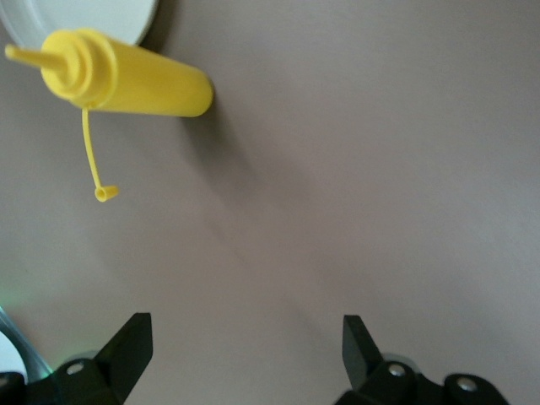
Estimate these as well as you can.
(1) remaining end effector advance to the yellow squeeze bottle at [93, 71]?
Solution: 41 millimeters forward.
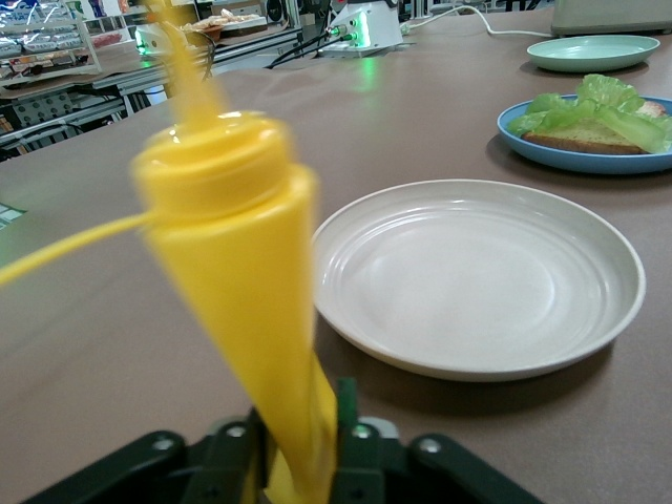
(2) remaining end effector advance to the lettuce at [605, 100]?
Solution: 257 millimeters forward.
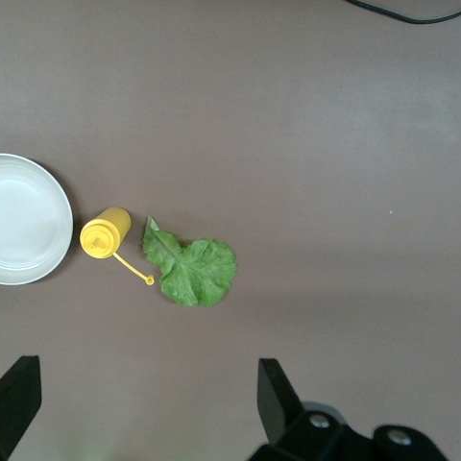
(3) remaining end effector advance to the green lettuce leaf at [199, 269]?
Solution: 407 millimeters forward.
